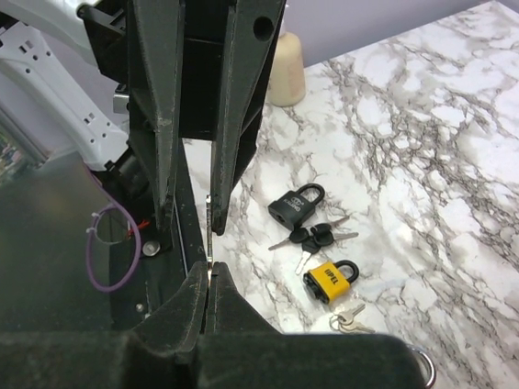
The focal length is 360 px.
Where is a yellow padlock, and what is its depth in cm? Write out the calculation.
Location: (332, 278)
Edge pixels: (323, 264), (342, 293)
Span in the image = √((342 - 323)² + (293 - 264)²) = 35 px
True span ≈ 4.4 cm
Depth = focal length · true span / span in the image = 360 · 4.4 / 35 = 45.3 cm
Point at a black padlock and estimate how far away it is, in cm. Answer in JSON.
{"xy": [297, 204], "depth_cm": 54.4}
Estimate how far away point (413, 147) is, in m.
0.581
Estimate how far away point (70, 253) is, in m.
0.642
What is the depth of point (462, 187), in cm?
51.7
